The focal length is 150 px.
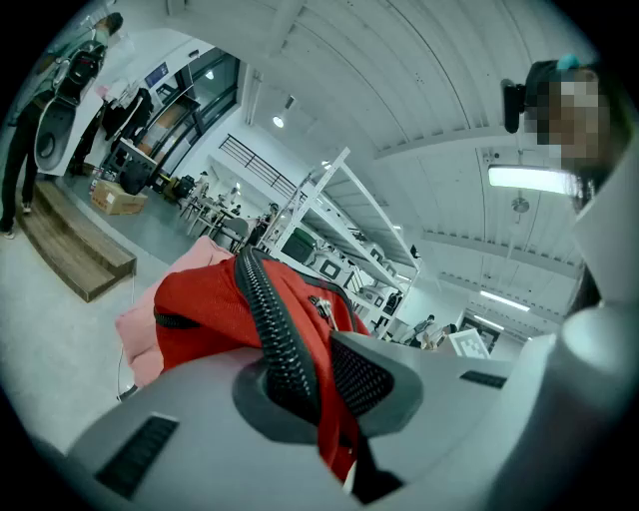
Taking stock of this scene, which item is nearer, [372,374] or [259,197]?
[372,374]

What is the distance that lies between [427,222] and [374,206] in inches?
75.78

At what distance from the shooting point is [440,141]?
40.42 inches

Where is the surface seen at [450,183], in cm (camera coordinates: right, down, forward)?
(170.7, -94.1, 147.9)

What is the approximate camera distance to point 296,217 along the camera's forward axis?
0.979m

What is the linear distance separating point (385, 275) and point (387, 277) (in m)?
0.051

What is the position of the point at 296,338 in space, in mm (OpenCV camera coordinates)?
(-13, 45, 74)

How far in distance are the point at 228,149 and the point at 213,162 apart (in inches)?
29.71

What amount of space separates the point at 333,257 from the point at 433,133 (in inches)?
67.90

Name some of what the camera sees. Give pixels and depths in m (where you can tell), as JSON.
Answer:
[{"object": "black zip", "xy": [269, 318], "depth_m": 0.077}, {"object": "backpack", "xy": [214, 305]}]

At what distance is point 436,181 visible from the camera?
1.604 meters

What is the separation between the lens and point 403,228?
2.907 m

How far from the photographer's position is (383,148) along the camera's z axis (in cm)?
168.4

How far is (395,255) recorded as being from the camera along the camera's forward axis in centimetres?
208.7

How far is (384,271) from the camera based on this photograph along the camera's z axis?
156.4 cm

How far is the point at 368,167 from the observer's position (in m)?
2.122

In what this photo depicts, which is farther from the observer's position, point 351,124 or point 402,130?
point 351,124

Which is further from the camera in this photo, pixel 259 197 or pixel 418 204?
pixel 259 197
